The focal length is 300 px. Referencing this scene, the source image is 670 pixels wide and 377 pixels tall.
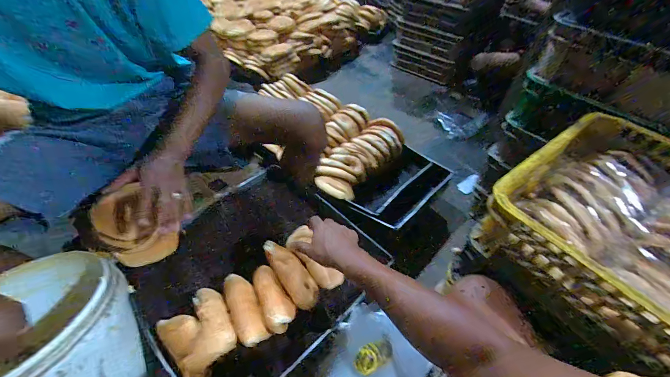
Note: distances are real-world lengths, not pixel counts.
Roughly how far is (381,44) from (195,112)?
1.721m

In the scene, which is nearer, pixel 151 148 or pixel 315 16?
pixel 151 148

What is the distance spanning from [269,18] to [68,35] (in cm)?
162.5

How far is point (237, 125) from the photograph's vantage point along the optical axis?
82.8 centimetres

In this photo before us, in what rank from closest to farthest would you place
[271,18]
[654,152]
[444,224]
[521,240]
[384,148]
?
1. [521,240]
2. [654,152]
3. [444,224]
4. [384,148]
5. [271,18]

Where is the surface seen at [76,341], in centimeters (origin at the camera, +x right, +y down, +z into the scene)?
(-38.8, 23.0, 45.7)

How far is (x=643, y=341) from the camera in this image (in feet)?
1.334

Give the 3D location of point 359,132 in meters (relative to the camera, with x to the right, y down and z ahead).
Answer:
(0.095, -0.219, 1.195)

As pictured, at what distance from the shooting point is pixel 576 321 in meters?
0.476

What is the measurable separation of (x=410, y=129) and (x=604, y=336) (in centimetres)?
155.9

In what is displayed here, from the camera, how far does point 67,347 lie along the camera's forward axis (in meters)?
0.446

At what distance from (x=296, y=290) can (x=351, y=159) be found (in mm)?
580

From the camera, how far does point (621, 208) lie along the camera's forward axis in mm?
582

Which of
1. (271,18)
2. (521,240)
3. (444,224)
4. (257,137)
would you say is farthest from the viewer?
(271,18)

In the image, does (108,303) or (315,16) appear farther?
(315,16)

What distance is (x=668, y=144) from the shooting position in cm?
54.0

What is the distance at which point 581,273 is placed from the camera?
440 millimetres

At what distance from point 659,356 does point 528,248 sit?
191mm

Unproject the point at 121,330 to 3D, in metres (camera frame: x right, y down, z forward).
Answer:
(-0.381, 0.253, 0.543)

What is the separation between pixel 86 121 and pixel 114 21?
8.26 inches

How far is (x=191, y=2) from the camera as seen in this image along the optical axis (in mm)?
663

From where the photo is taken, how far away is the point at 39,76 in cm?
56.8

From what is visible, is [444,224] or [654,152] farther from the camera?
[444,224]
